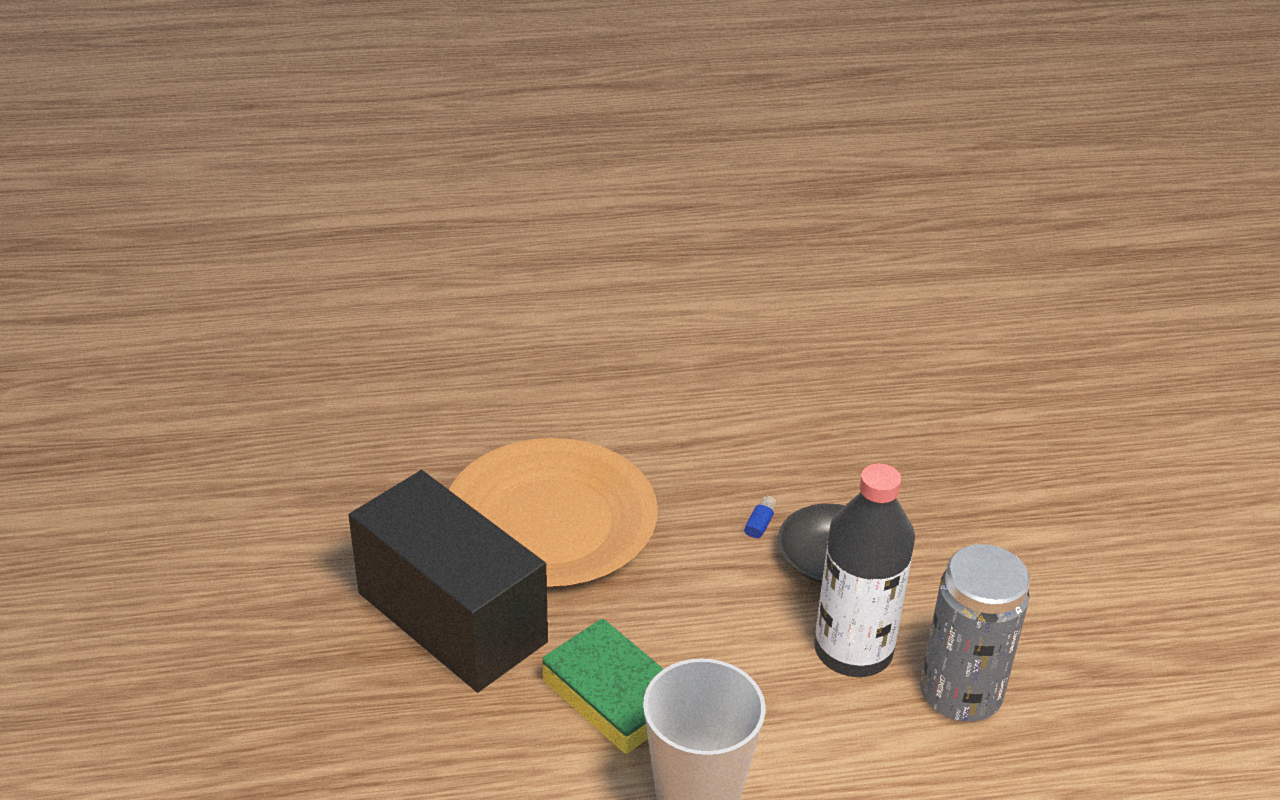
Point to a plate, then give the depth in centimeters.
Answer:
(564, 504), 146.4 centimeters

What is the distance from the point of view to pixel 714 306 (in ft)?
5.613

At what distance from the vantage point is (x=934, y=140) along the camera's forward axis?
198.8cm

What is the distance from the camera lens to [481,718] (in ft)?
4.192

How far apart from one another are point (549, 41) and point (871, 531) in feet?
3.761

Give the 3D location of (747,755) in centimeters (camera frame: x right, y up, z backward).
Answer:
(7.7, -25.3, -114.1)

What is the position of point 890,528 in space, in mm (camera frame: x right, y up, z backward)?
(192, -99, -1230)

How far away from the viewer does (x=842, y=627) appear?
1288mm

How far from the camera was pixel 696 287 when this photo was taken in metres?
1.737

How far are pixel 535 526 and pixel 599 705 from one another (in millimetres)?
233

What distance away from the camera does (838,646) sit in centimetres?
130.3

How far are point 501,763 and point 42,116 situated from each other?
1.162 metres

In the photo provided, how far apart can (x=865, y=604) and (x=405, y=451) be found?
19.26 inches

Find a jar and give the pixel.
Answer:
[975, 632]

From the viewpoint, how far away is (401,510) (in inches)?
52.01

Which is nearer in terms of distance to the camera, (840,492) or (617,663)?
(617,663)

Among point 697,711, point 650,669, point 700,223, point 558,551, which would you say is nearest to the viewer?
point 697,711

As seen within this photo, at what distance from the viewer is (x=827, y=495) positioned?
148.7 centimetres

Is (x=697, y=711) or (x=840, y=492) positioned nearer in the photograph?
(x=697, y=711)
